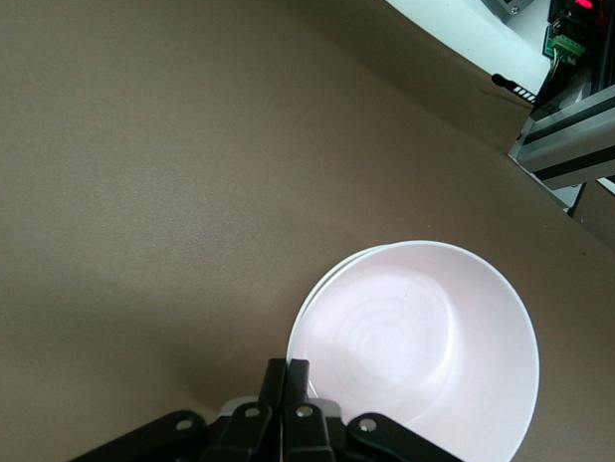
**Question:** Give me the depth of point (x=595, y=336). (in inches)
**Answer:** About 10.9 in.

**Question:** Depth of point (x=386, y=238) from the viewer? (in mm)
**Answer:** About 242 mm.

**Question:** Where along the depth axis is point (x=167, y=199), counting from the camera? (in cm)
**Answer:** About 21.2 cm.

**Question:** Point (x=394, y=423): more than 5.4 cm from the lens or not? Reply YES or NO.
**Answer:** YES.

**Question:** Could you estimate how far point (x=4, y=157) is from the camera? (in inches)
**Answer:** About 7.7 in.

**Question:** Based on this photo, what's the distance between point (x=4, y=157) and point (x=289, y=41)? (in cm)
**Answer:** About 17.0 cm.

